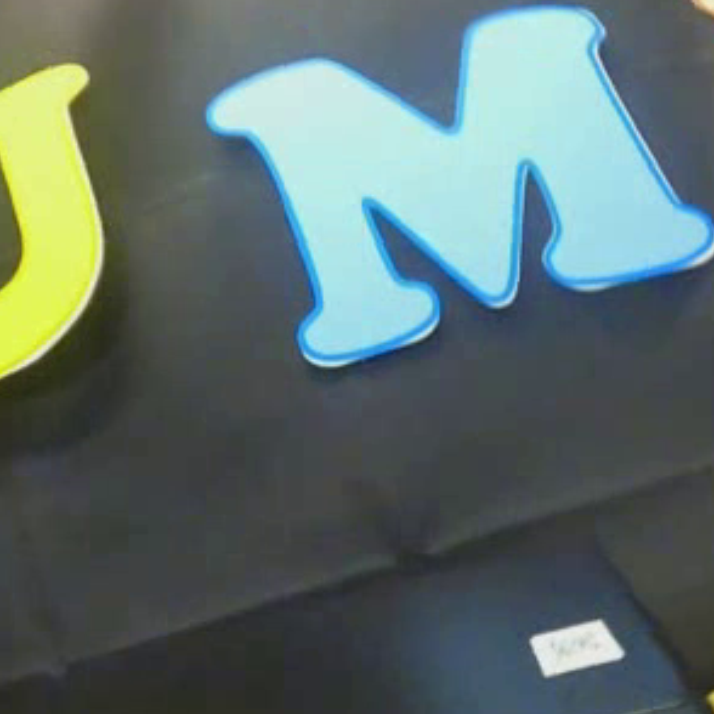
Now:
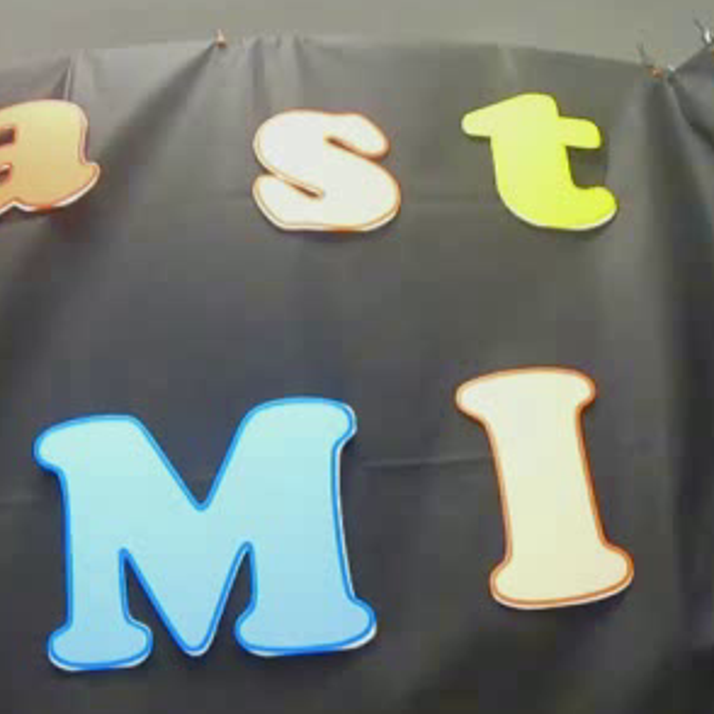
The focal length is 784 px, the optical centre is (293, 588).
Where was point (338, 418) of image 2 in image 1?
[579, 21]
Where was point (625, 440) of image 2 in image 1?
out of view
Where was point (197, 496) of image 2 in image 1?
[441, 121]
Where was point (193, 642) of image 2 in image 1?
[493, 290]
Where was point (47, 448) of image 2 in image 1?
[224, 114]
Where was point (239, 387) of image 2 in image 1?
[443, 9]
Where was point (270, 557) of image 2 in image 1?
[559, 172]
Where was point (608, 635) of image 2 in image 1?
out of view
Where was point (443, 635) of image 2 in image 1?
out of view
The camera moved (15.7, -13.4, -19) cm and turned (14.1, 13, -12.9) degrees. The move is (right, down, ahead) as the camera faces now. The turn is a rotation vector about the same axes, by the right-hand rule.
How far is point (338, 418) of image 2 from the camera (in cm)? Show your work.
Same point in image 1: (579, 21)
Lens distortion: too large to triangulate
Estimated depth ≈ 77.3 cm
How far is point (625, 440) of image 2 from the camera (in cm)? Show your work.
Same point in image 1: out of view, so can't triangulate
Estimated depth ≈ 76.6 cm
